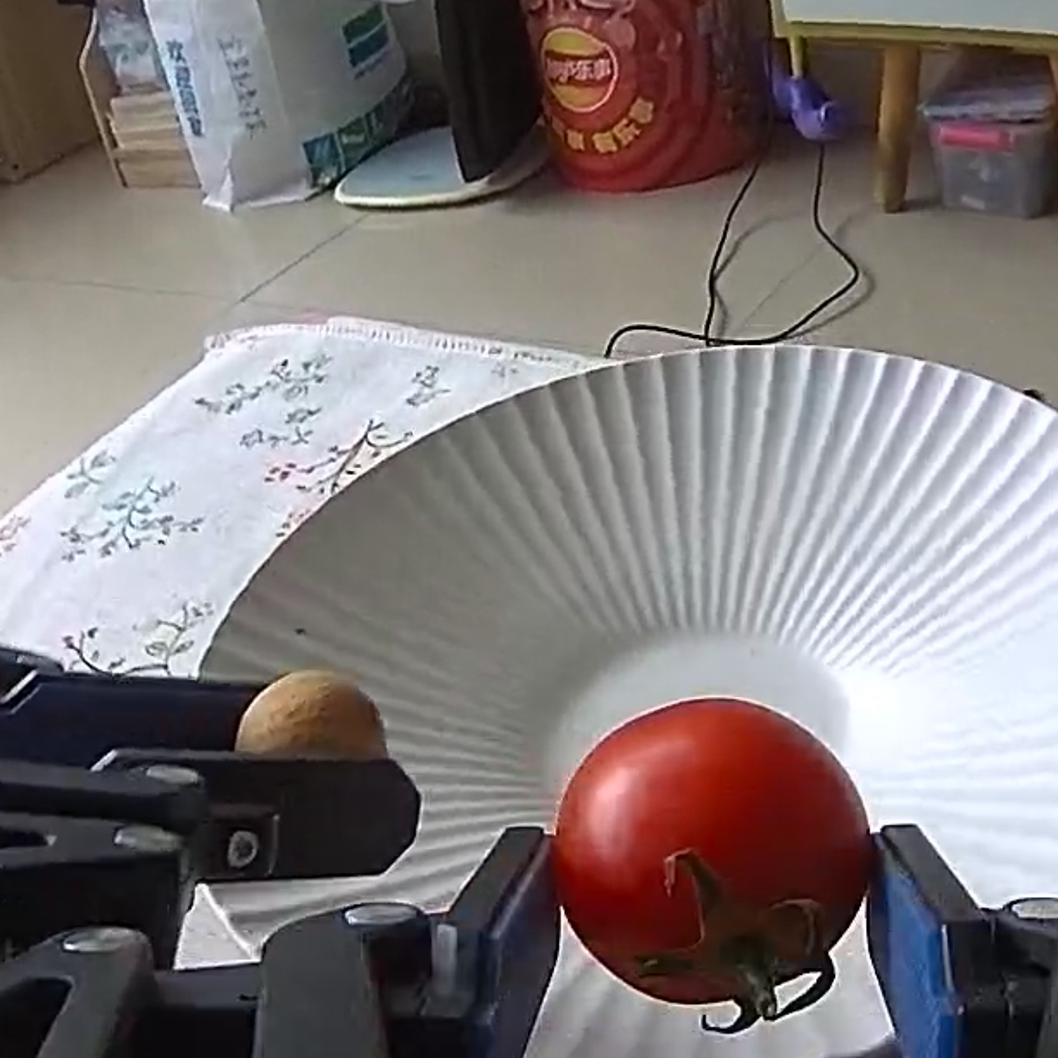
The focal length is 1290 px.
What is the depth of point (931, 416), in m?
0.305
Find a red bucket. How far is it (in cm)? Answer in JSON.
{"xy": [648, 66], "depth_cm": 127.6}
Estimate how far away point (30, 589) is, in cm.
37.2
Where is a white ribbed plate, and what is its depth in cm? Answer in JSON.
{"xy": [887, 549], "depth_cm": 29.4}
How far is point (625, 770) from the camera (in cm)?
13.5
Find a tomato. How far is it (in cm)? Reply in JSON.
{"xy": [715, 846], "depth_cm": 12.9}
